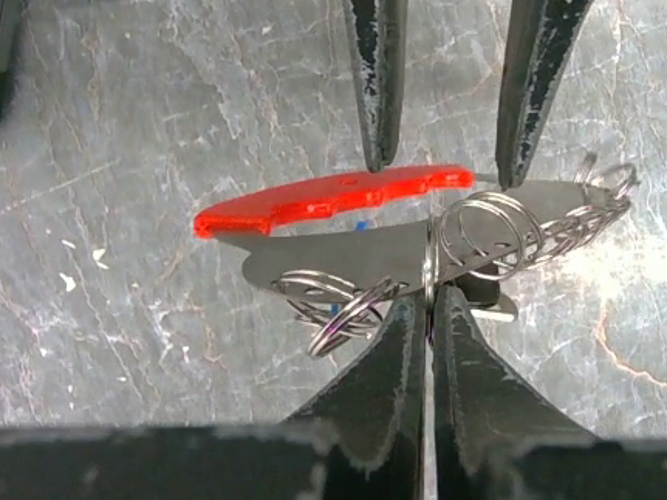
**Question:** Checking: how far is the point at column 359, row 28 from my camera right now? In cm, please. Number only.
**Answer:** 10.7

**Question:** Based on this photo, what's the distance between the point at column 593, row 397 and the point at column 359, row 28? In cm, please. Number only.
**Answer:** 32.7

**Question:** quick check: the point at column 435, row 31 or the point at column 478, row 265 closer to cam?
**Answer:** point at column 478, row 265

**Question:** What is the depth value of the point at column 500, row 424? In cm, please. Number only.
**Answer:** 7.5

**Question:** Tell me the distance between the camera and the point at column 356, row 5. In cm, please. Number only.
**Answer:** 10.4

